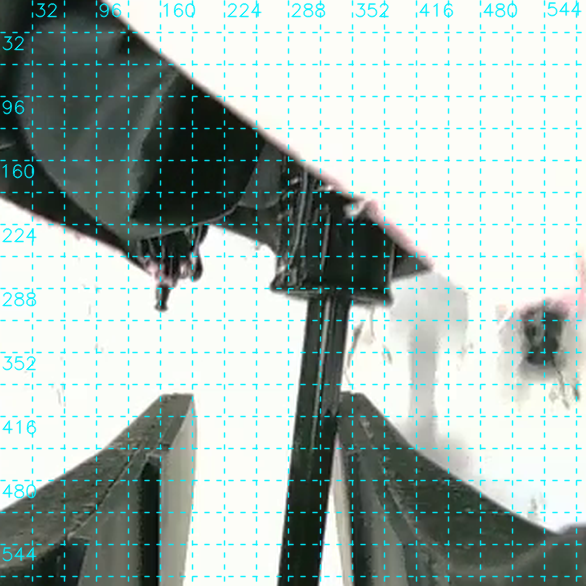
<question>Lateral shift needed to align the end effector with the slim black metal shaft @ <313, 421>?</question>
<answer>0.4in right.</answer>
